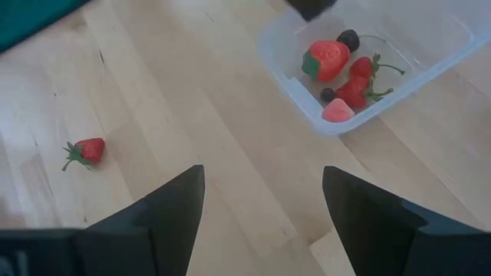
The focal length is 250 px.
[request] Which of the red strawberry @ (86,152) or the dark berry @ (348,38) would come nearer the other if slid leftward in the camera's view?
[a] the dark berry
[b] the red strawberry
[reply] a
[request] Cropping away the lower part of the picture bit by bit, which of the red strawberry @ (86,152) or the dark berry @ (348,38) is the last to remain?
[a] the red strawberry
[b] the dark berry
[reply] b
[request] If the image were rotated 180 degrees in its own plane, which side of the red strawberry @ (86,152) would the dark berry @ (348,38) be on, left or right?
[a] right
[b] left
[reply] b
